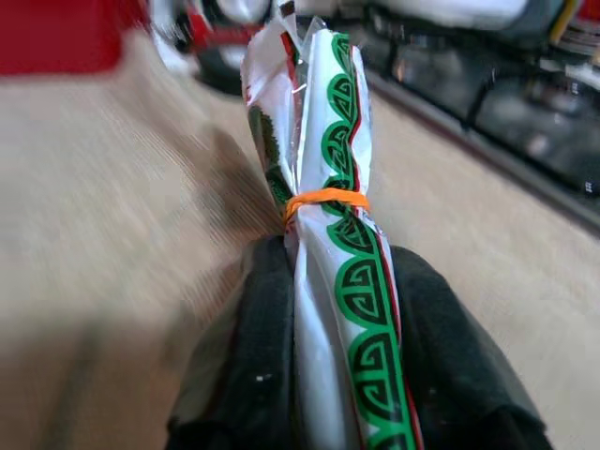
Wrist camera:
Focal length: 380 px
The distance from the camera to point column 74, row 286 comes out to 12 cm.
Point column 364, row 211 has a depth from the camera of 9 cm.
The range from the camera to point column 91, row 119 is 21 cm.
Point column 136, row 180 is at a depth of 17 cm.
The camera sees point column 127, row 285 at a depth of 13 cm.
